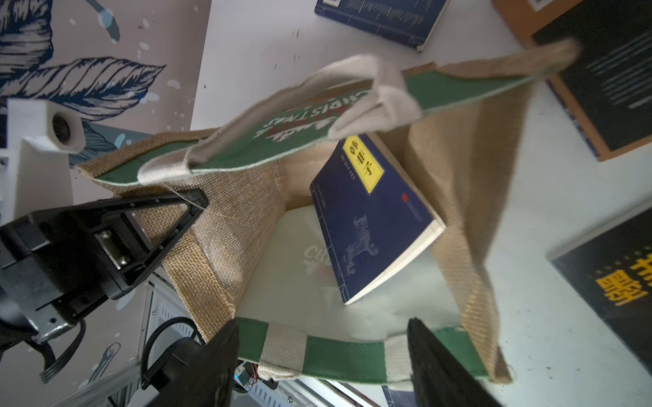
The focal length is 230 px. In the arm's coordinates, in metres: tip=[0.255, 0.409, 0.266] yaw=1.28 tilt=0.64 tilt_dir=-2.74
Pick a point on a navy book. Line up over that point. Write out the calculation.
Navy book: at (381, 224)
Where the gripper would land: (384, 263)
Gap right in the image ≈ -0.007 m
Gap up in the image ≈ 0.032 m
Image right, in the arm's axes = (cos(yaw), sin(yaw)) = (cos(1.28), sin(1.28)) = (0.287, 0.958)
Image up, in the arm's axes = (-sin(yaw), cos(yaw)) = (-0.958, 0.287)
Move = gap right × image right + gap up × image up = -0.007 × (0.287, 0.958) + 0.032 × (-0.958, 0.287) = (-0.033, 0.002) m
Target = tip + move = (0.255, 0.409) + (-0.033, 0.002) = (0.222, 0.411) m
Distance to move = √((-0.033)² + 0.002²) = 0.033 m
Lined up before the move (within 0.02 m)? 0.033 ≥ 0.02, so no
